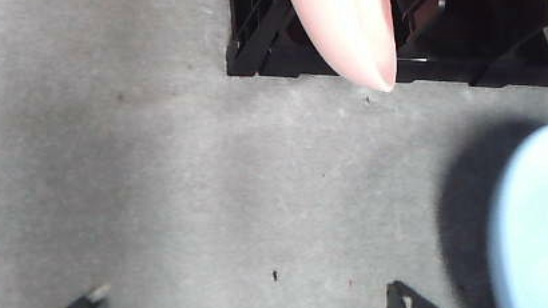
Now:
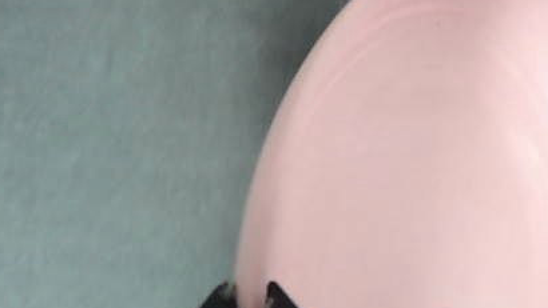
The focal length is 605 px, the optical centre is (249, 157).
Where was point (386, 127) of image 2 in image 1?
out of view
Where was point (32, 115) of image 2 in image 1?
out of view
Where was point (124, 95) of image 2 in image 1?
out of view
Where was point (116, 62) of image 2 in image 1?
out of view
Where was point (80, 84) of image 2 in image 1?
out of view
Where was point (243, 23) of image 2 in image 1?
out of view
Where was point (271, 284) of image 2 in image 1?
on the gripper
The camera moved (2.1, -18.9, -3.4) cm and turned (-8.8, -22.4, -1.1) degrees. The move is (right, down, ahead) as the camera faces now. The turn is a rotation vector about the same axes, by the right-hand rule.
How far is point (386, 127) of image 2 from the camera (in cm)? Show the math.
Match in image 1: out of view, so can't triangulate
Depth ≈ 18.5 cm
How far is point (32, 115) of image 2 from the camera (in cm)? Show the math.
Match in image 1: out of view, so can't triangulate
Depth ≈ 38.0 cm
